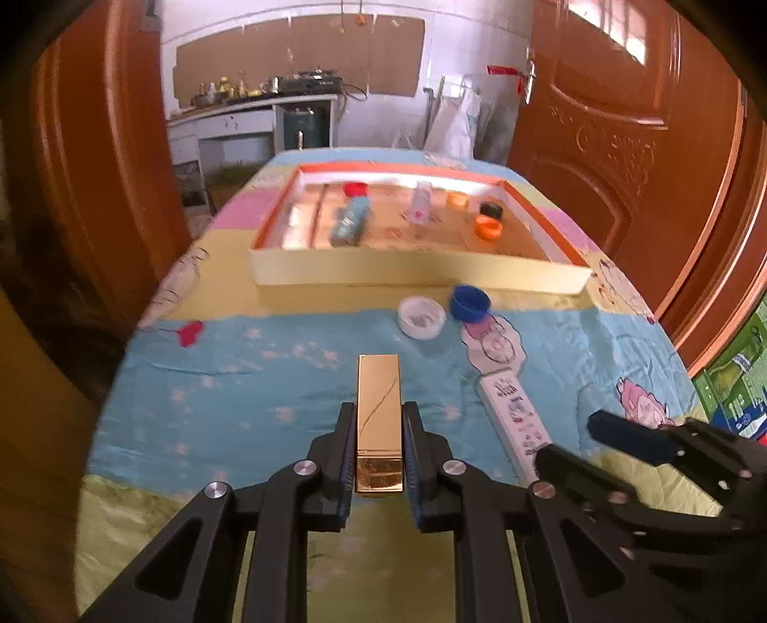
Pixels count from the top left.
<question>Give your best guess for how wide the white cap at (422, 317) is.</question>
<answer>3.3 cm</answer>
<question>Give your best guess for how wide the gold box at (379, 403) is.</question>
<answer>1.7 cm</answer>
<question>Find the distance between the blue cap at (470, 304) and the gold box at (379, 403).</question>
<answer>12.6 cm</answer>
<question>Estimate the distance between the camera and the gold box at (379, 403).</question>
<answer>11.5 cm</answer>
